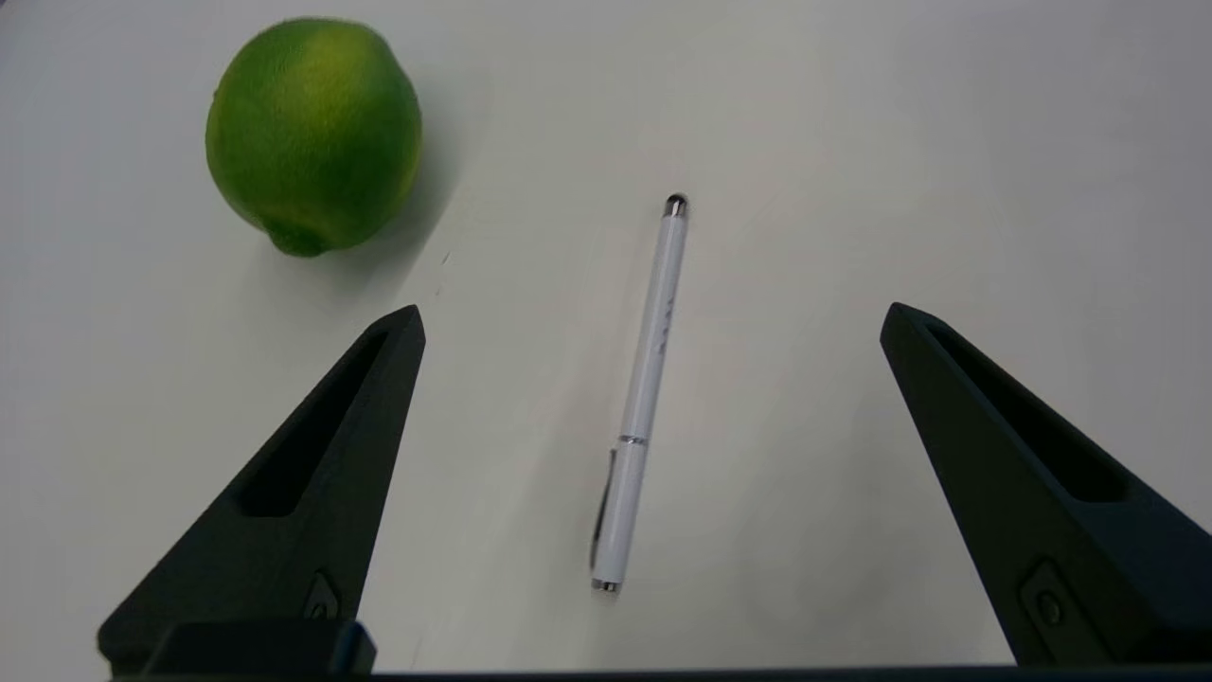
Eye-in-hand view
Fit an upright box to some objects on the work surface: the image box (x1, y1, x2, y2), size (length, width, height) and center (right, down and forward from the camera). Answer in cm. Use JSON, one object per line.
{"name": "green lime", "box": [205, 18, 421, 257], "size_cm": [7.3, 4.9, 6.5], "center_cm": [-9.3, -6.4, 21.7]}

